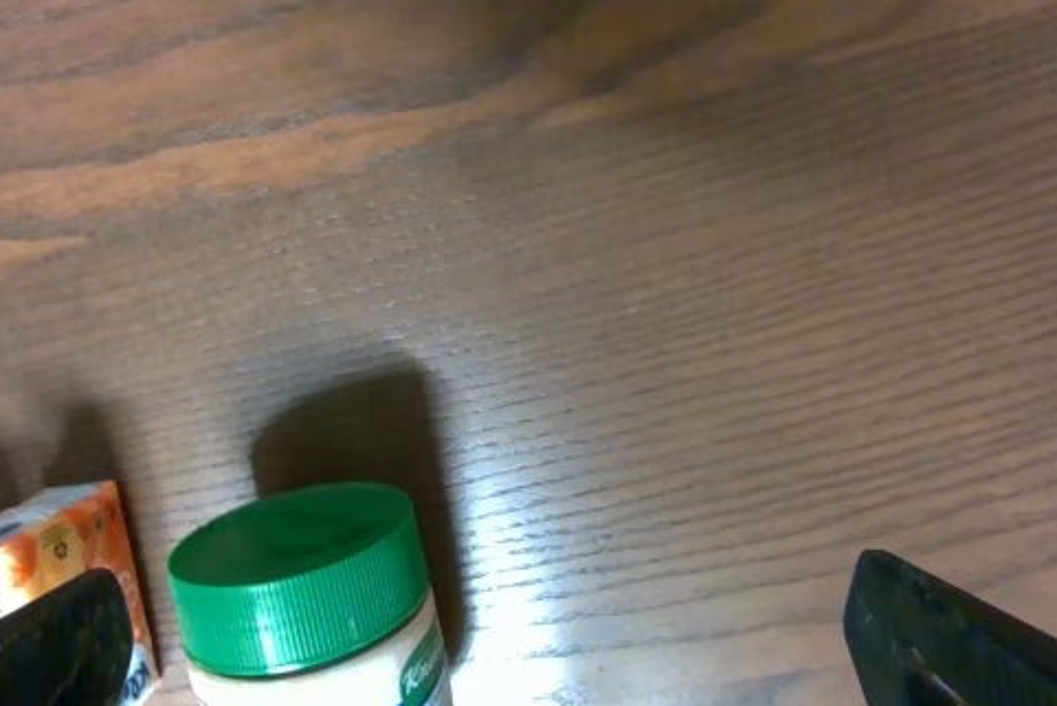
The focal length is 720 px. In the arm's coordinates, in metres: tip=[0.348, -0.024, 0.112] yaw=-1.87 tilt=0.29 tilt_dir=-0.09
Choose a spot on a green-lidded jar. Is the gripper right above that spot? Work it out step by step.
Green-lidded jar: pixel (299, 583)
Going straight down, the gripper lands at: (500, 422)
Gap right in the image ≈ -0.042 m
Gap up in the image ≈ -0.022 m
Image right, in the arm's axes = (cos(yaw), sin(yaw)) = (cos(-1.87), sin(-1.87)) = (-0.295, -0.956)
Image up, in the arm's axes = (-sin(yaw), cos(yaw)) = (0.956, -0.295)
Move = gap right × image right + gap up × image up = -0.042 × (-0.295, -0.956) + (-0.022) × (0.956, -0.295) = (-0.009, 0.047) m
New position = tip + move = (0.348, -0.024) + (-0.009, 0.047) = (0.339, 0.023) m
Distance to move = √((-0.009)² + 0.047²) = 0.048 m
Lined up (within 0.02 m)? 0.048 ≥ 0.02, so no
